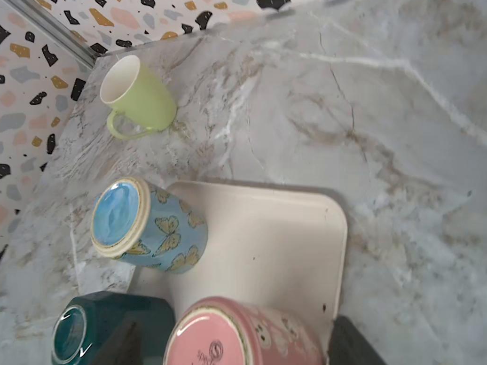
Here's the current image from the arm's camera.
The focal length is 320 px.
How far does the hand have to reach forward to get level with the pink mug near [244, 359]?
Something like 6.5 cm.
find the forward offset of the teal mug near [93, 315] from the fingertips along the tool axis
14.0 cm ahead.
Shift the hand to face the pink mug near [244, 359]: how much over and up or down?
You'd go 0.7 cm to the right and 11.5 cm down.
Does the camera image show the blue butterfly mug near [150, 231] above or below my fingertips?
In the camera image, the blue butterfly mug near [150, 231] is above the fingertips.
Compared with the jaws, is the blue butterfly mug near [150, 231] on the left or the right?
My answer: left.
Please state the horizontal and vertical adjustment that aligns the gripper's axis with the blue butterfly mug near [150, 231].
To center the blue butterfly mug near [150, 231] on the tool axis, the gripper moves 8.3 cm to the left and 12.2 cm down.
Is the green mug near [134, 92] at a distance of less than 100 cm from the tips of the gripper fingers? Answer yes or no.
Yes.
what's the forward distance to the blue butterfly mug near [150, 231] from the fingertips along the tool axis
19.1 cm from the fingertips.
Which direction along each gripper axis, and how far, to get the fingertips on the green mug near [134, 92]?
The TCP reaches the green mug near [134, 92] after a tool-frame translation of 14.1 cm to the left, 4.5 cm down and 38.7 cm forward.
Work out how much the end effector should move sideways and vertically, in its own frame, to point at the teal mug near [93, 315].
The alignment correction needed for the teal mug near [93, 315] in the gripper's own frame is 13.0 cm to the left and 17.2 cm down.
